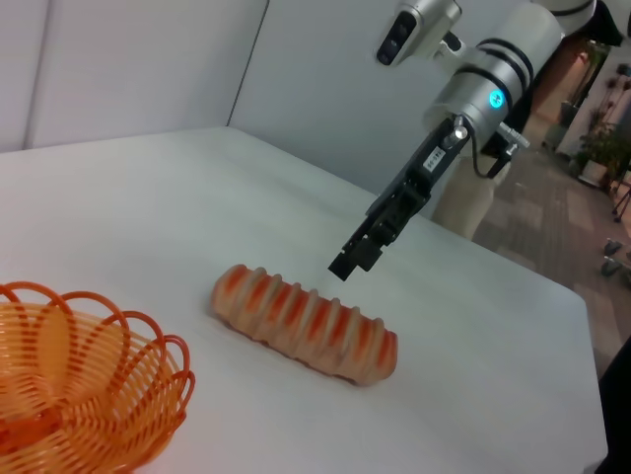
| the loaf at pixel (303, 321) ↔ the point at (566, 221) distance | 407 centimeters |
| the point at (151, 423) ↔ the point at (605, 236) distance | 435 centimeters |
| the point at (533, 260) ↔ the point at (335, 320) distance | 289 centimeters |
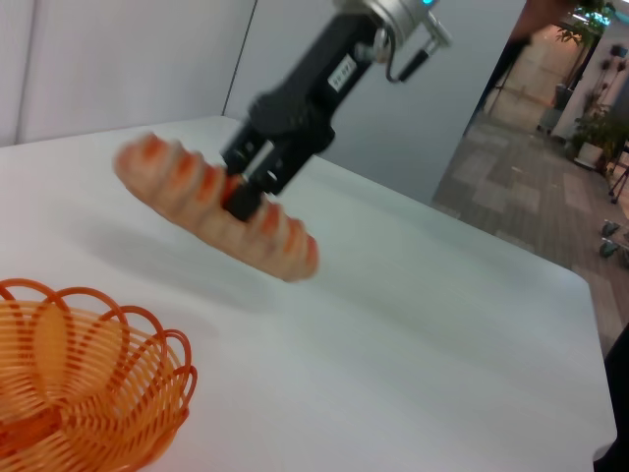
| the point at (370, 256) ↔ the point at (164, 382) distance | 35 centimeters |
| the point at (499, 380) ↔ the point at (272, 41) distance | 58 centimeters |
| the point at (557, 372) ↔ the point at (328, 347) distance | 22 centimeters |
